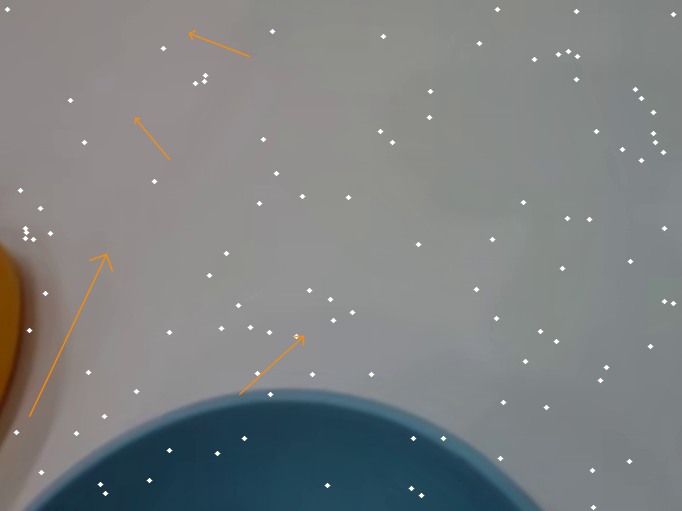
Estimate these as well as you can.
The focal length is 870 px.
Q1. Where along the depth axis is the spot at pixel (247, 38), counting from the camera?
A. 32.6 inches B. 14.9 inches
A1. B.

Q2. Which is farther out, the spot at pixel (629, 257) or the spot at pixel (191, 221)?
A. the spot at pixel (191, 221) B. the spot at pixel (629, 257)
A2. A.

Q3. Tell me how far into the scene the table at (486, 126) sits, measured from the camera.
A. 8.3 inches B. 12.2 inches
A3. B.

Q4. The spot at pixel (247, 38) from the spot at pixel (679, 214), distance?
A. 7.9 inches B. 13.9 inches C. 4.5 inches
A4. A.

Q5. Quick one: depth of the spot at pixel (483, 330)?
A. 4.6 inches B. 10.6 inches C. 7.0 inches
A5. B.

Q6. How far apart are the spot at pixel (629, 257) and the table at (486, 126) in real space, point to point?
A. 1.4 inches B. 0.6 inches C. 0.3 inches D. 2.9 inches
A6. D.

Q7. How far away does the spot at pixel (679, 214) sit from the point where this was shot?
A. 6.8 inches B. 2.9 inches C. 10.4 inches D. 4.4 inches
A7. C.

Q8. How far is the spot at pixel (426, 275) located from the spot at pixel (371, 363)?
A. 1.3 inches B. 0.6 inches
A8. A.

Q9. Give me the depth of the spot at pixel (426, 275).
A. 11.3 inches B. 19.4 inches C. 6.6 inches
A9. A.

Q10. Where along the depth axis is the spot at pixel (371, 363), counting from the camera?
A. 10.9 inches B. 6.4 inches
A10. A.

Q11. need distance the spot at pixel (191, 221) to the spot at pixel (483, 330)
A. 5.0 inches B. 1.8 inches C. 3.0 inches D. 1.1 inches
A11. A.

